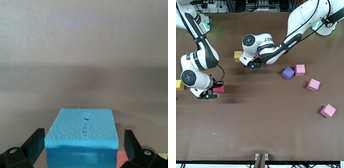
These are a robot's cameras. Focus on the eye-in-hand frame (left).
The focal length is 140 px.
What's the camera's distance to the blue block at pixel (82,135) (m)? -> approximately 0.108 metres
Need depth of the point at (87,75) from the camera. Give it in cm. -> approximately 14.9 centimetres
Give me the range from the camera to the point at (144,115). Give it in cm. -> approximately 15.4 centimetres
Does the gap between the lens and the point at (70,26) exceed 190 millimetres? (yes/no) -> no
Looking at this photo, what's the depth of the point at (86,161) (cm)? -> approximately 10.6 centimetres
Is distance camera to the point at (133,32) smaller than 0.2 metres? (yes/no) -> yes
